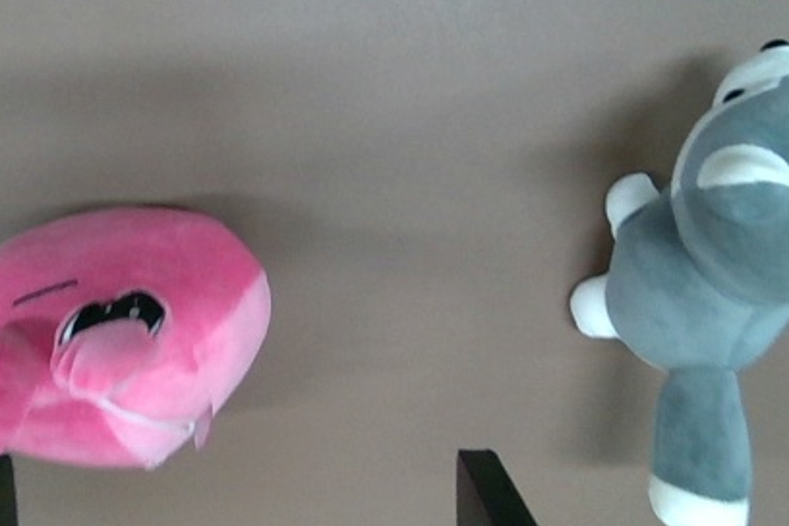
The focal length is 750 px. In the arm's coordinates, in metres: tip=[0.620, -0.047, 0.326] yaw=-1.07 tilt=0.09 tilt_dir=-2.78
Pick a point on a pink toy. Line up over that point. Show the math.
Pink toy: pixel (111, 335)
Where the gripper would land: (271, 180)
Gap right in the image ≈ -0.063 m
Gap up in the image ≈ -0.029 m
Image right, in the arm's axes = (cos(yaw), sin(yaw)) = (cos(-1.07), sin(-1.07)) = (0.480, -0.877)
Image up, in the arm's axes = (-sin(yaw), cos(yaw)) = (0.877, 0.480)
Move = gap right * image right + gap up * image up = -0.063 * (0.480, -0.877) + (-0.029) * (0.877, 0.480) = (-0.056, 0.041) m
New position = tip + move = (0.620, -0.047) + (-0.056, 0.041) = (0.564, -0.006) m
Distance to move = sqrt((-0.056)^2 + 0.041^2) = 0.069 m
Lined up before moving (within 0.02 m)? 0.069 >= 0.02, so no
